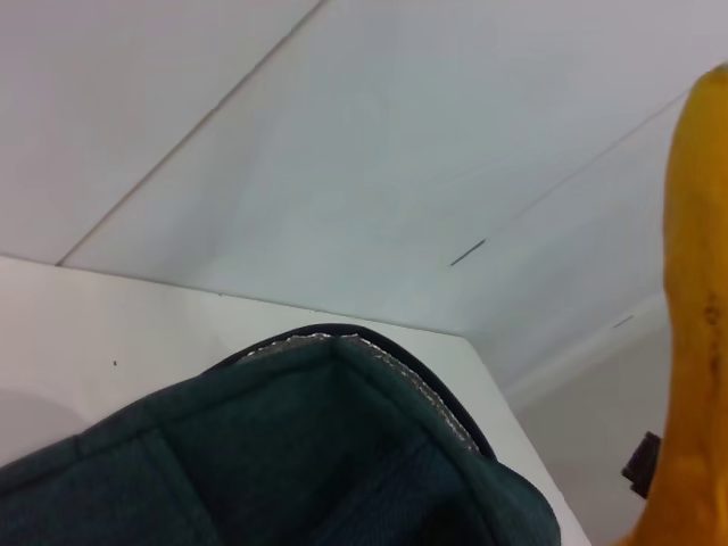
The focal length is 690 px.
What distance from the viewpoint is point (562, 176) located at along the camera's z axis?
620 mm

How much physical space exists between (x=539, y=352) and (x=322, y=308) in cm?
64.9

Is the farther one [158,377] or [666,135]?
[666,135]

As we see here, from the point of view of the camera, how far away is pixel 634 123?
591 mm

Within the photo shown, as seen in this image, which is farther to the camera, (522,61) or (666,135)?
(666,135)

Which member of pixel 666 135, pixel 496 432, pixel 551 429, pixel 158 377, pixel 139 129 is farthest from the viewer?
pixel 551 429

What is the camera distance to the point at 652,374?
4.681 ft

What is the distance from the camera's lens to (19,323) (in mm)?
372

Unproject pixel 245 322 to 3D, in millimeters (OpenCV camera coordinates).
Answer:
(-87, 36, 539)

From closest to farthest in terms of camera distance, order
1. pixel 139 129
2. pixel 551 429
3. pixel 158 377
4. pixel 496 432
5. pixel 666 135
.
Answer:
pixel 139 129
pixel 158 377
pixel 666 135
pixel 496 432
pixel 551 429

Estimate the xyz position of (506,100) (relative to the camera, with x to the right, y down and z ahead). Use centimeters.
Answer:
(10.2, -12.0, 47.6)

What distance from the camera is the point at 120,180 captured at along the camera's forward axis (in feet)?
1.248

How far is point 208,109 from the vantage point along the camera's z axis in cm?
36.5

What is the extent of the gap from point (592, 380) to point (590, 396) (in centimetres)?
3.4

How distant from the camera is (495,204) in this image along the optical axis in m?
0.610

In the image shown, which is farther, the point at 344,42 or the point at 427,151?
the point at 427,151

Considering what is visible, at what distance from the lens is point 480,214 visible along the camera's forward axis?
0.616m

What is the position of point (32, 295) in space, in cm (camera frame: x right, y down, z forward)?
(-18.1, 1.1, 39.0)

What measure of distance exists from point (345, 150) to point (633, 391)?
3.928ft

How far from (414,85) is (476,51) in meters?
0.041

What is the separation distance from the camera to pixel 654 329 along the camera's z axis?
1421 millimetres

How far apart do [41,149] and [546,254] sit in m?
0.574

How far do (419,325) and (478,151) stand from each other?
0.322 m
